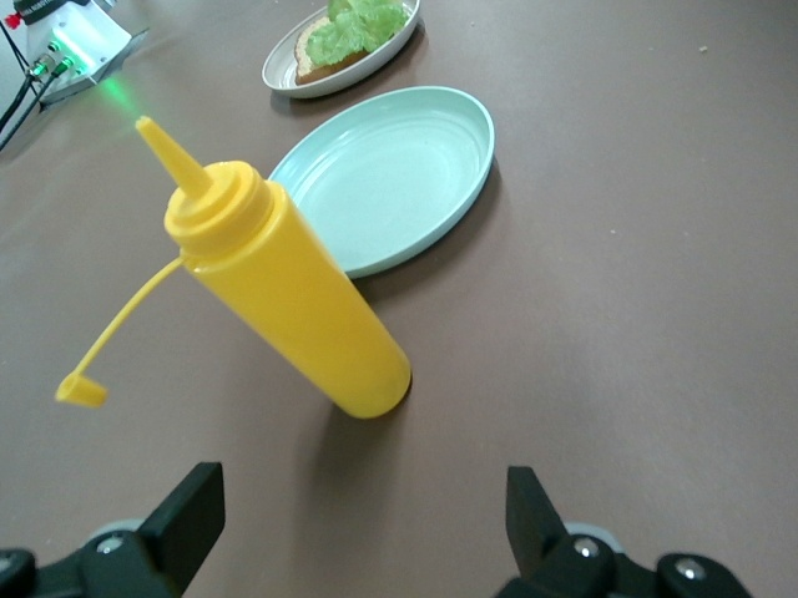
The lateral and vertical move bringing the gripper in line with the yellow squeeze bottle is 4 centimeters left and 8 centimeters up.
